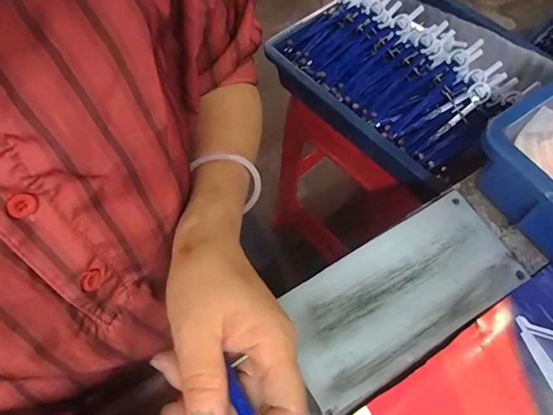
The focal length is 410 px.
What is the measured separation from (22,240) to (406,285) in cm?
25.6

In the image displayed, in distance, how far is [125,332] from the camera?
275 mm

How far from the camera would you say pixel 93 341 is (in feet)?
0.855

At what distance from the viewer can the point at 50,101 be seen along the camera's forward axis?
18.8 cm

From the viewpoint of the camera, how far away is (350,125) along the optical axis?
54.9 cm

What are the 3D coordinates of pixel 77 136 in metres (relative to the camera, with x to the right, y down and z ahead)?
(-0.093, -0.033, 0.199)

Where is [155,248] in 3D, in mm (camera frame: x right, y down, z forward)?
(-75, 26, 261)

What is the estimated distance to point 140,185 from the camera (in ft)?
0.770

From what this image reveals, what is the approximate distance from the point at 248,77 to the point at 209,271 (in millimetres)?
207

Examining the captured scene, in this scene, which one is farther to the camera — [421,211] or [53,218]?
[421,211]

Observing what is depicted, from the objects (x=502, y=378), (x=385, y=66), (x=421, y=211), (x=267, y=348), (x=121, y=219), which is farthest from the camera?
(x=385, y=66)

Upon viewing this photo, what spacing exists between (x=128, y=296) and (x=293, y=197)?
24.51 inches

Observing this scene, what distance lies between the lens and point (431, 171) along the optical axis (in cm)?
49.8

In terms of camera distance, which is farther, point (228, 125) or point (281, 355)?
point (228, 125)

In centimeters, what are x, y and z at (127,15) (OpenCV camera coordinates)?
(-6.9, -8.9, 19.7)

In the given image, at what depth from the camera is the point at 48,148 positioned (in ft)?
0.636

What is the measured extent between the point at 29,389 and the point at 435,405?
273 millimetres

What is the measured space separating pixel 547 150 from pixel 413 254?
157 millimetres

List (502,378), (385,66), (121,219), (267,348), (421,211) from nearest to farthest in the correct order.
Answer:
(267,348), (121,219), (502,378), (421,211), (385,66)

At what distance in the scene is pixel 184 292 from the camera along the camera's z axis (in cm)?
22.6

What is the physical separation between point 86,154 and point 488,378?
0.300 m

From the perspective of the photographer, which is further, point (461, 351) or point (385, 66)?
point (385, 66)

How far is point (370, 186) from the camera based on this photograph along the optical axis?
0.641m
